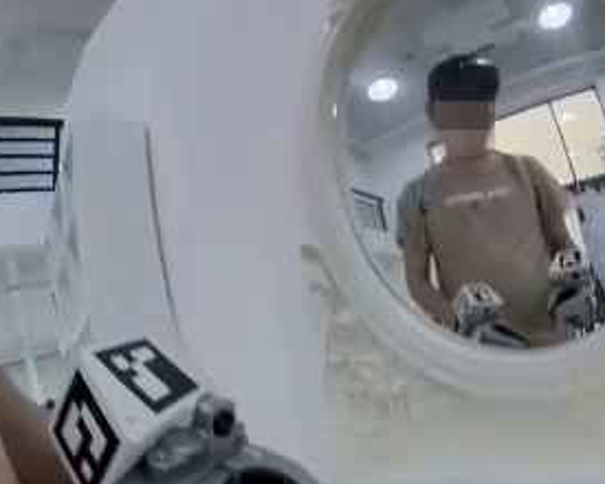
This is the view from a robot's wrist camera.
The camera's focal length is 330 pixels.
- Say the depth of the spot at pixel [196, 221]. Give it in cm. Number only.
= 93.5
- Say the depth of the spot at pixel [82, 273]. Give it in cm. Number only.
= 95.8
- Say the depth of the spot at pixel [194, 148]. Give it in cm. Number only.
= 95.7
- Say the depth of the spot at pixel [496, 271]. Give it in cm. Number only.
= 37.0
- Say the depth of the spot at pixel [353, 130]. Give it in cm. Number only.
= 53.8
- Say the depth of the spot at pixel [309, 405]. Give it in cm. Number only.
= 59.7
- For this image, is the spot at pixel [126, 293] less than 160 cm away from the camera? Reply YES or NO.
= YES.
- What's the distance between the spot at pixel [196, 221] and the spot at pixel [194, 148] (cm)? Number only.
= 19.9
